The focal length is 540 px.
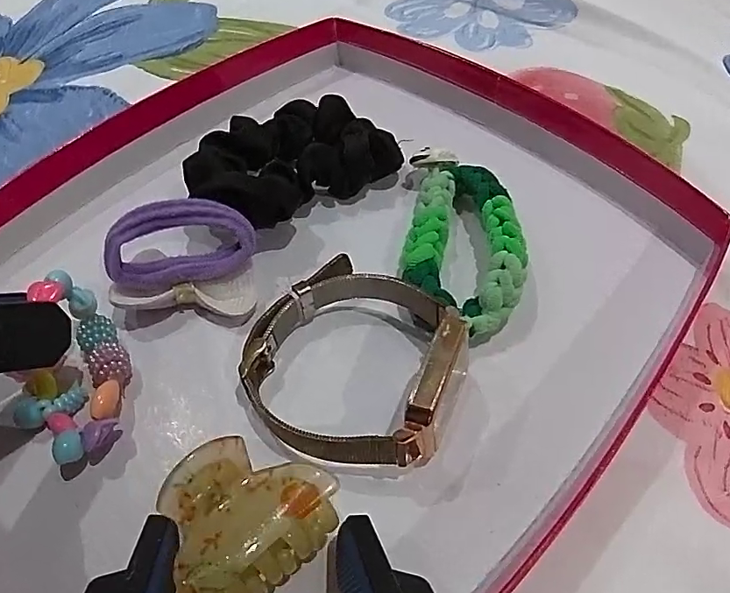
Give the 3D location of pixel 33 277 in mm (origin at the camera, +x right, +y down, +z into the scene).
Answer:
(-124, -11, 178)

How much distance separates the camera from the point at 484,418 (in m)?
0.145

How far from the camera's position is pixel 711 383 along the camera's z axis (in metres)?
0.154

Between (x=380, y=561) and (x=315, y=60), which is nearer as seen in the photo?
(x=380, y=561)

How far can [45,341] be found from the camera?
126 millimetres

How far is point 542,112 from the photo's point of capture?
0.213 m

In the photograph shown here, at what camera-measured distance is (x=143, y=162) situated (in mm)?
213

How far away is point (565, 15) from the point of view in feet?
0.905

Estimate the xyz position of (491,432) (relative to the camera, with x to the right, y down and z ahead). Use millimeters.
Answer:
(36, 36, 143)

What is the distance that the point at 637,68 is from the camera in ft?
0.817

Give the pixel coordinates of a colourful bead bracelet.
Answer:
(79, 372)

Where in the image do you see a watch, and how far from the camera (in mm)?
(356, 368), 156 mm

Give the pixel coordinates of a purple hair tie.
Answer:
(175, 237)

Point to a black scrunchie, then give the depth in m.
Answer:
(293, 153), 0.198 m

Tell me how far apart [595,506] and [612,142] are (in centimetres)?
13.8

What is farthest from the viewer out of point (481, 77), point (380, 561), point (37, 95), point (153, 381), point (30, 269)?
point (37, 95)

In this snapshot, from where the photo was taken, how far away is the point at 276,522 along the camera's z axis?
10.2 cm

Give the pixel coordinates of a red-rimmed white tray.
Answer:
(705,279)

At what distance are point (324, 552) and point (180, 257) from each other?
102 mm

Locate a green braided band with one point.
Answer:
[470, 246]

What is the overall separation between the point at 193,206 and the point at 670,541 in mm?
176

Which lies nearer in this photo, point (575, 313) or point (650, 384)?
point (650, 384)

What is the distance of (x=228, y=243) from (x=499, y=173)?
0.109 meters
